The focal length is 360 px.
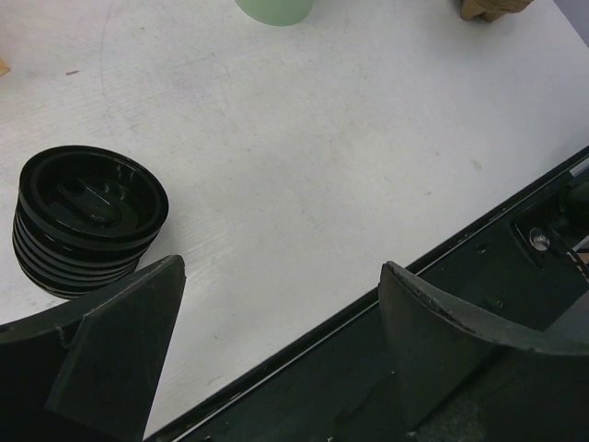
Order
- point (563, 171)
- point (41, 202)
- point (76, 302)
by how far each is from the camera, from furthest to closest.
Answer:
point (563, 171)
point (41, 202)
point (76, 302)

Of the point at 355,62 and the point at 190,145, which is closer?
the point at 190,145

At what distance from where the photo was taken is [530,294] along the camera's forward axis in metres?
0.425

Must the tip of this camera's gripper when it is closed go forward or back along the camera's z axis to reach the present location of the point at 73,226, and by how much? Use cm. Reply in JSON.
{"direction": "forward", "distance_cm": 6.5}

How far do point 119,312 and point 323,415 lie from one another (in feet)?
0.973

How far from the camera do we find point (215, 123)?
1.271ft

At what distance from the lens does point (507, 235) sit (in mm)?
440

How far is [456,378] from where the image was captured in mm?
78

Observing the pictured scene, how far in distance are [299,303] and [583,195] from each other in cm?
36.8

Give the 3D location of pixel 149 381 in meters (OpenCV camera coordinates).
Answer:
(-0.046, 0.051, 0.117)

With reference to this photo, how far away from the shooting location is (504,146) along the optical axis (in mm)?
475

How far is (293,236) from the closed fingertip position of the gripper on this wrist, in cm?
22.6

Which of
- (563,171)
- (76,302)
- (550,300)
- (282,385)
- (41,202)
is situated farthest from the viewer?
(563,171)

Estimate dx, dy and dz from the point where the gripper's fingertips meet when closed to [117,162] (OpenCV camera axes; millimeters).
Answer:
(-126, -64, 120)

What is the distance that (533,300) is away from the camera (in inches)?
16.69

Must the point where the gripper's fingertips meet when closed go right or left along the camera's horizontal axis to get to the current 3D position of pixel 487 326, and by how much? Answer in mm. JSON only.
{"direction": "right", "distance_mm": 49}

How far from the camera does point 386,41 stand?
1.555ft

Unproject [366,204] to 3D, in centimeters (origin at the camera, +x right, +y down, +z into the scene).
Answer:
(8.3, -2.3, 40.5)

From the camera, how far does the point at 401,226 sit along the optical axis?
16.07 inches

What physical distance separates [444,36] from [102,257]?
51.6 cm

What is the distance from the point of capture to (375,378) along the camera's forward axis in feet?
1.172

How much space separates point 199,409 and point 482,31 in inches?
23.93

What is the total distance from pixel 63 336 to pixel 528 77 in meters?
0.639

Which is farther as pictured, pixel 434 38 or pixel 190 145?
pixel 434 38

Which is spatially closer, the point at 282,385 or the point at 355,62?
the point at 282,385

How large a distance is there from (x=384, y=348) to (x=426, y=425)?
287 mm

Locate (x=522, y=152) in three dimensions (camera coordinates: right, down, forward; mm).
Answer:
(308, -97, 479)
